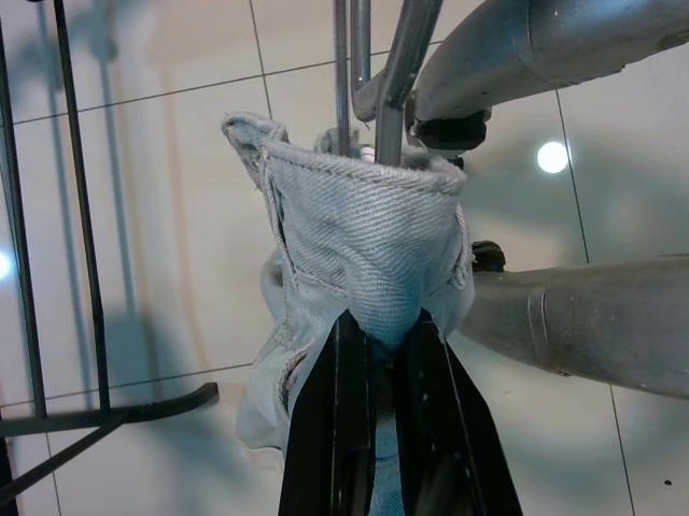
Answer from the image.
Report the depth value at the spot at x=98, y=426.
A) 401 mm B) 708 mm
B
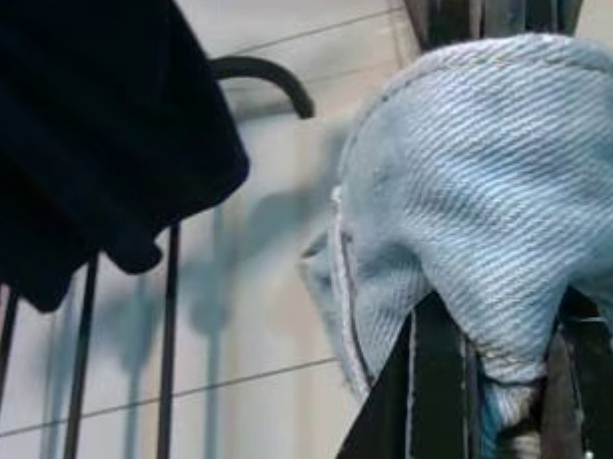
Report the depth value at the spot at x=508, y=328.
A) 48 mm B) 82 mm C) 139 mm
B
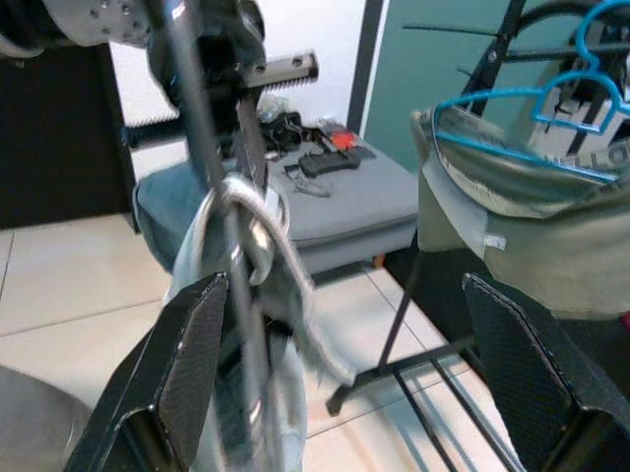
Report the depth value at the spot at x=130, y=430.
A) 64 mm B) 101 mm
A
